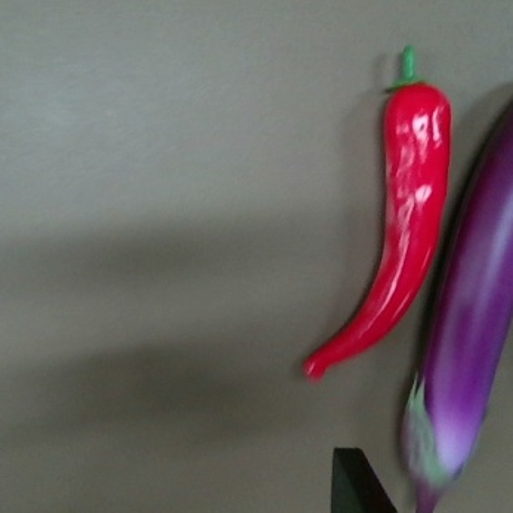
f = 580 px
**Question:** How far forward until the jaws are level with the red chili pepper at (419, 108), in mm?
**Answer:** about 122 mm

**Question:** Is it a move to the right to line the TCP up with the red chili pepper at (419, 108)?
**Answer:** yes

